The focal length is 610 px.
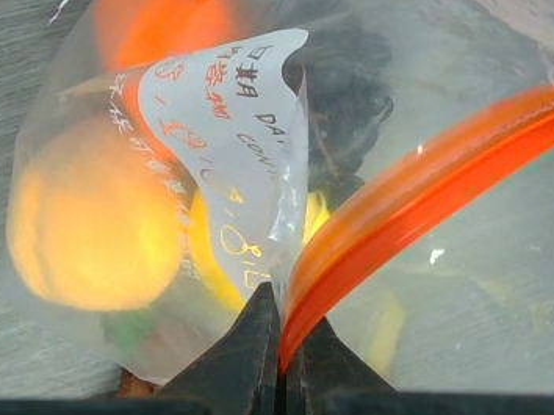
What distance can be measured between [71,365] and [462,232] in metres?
0.235

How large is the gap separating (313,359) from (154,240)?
16.6 centimetres

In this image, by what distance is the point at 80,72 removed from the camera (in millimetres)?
282

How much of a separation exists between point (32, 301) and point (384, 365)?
205 millimetres

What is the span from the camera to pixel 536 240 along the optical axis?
369mm

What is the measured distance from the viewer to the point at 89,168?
0.255 meters

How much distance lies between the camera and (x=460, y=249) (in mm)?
362

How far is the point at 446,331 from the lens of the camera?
37.2 cm

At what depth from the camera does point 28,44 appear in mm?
301

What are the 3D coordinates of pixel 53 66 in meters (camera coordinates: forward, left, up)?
(0.301, 0.108, 0.068)

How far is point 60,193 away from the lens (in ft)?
0.847

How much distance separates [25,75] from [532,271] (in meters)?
0.307

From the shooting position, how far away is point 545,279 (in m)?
0.376

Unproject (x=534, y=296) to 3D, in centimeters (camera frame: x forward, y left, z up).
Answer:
(37.7, -16.0, -5.6)

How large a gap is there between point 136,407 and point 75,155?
24.0 cm

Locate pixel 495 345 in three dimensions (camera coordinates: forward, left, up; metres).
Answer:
(0.380, -0.137, -0.087)

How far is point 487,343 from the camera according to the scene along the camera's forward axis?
37.9 centimetres

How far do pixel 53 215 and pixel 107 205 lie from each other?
0.025m
